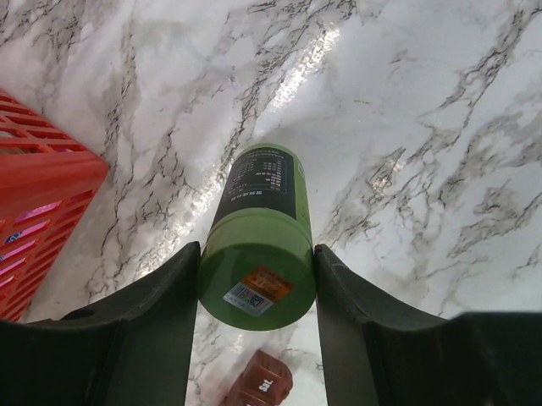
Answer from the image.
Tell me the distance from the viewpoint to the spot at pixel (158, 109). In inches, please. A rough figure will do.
10 inches
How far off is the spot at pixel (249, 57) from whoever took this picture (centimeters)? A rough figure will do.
24 centimeters
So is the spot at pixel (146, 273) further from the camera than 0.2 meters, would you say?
yes
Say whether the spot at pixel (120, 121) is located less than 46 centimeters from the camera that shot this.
yes
